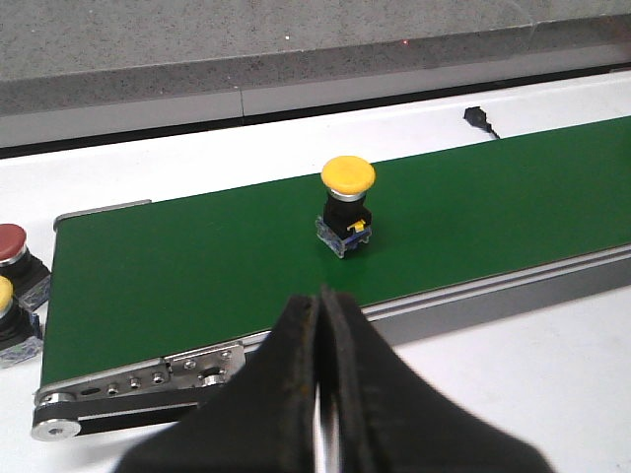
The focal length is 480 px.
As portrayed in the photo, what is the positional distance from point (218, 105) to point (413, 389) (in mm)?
558

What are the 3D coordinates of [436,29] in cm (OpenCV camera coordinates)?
(14.7, -23.0, 60.0)

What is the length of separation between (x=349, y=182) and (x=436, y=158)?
171mm

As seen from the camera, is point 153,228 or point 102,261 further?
point 153,228

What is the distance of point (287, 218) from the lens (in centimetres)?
41.4

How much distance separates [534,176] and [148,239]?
1.154 ft

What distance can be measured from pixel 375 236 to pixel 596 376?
21.3cm

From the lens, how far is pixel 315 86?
60.3 cm

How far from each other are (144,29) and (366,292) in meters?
0.428

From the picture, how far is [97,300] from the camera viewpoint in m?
0.354

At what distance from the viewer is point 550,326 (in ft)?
1.414

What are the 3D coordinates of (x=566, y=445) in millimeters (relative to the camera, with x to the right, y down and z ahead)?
(185, 170, 363)

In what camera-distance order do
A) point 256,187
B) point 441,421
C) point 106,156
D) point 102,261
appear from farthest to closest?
point 106,156, point 256,187, point 102,261, point 441,421

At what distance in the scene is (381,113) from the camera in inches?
25.18

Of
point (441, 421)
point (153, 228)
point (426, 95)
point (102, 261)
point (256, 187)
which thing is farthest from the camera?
point (426, 95)

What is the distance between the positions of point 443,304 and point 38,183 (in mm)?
441

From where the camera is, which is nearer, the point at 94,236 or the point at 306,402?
the point at 306,402

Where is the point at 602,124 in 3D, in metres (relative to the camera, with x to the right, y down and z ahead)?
(0.301, -0.097, 0.516)

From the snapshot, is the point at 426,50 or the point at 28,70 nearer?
the point at 28,70

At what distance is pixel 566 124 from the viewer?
62.5 cm

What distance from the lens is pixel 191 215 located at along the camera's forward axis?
0.414 m

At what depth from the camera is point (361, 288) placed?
0.366 metres

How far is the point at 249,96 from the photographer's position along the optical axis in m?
0.591
